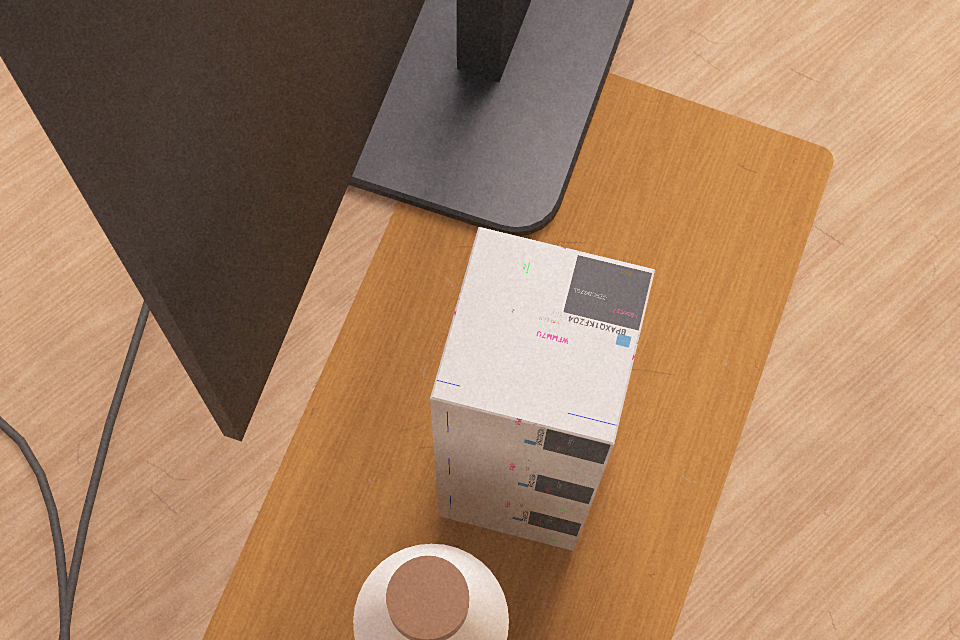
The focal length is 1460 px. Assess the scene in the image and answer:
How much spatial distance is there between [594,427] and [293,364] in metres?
0.27

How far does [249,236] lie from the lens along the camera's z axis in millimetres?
519

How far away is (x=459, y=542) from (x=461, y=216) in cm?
17.5

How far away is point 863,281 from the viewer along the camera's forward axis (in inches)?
30.85

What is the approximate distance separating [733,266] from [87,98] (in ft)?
1.62

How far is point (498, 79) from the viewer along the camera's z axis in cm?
80.6

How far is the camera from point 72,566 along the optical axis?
2.373ft

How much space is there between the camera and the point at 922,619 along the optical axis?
28.48 inches

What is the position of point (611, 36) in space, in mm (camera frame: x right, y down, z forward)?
(74, -159, 819)

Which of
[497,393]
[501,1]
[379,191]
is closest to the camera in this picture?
[497,393]

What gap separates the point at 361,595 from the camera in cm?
58.1

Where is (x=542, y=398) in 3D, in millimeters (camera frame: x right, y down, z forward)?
(23, 29, 541)

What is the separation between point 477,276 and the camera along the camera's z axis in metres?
0.56

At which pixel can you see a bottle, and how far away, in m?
(431, 598), 0.525 m

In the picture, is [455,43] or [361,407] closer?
[361,407]

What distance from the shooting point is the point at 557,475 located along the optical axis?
1.963ft

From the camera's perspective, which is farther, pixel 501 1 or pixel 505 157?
pixel 505 157

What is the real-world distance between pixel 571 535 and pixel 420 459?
9.4 cm
